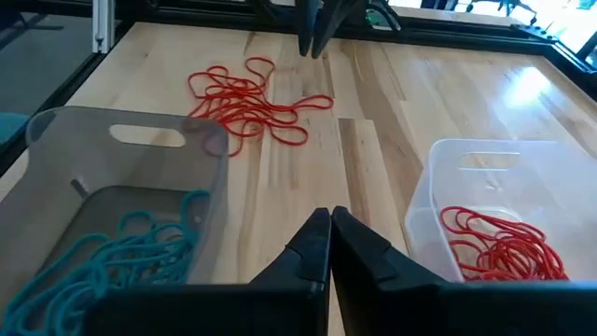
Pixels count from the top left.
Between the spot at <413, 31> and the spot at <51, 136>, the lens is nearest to the spot at <51, 136>.
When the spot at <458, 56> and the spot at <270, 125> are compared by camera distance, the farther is the spot at <458, 56>.
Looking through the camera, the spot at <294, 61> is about four hundred fifty-three millimetres away.
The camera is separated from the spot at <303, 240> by seventy-six millimetres.
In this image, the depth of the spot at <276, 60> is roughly four hundred fifty-one millimetres.
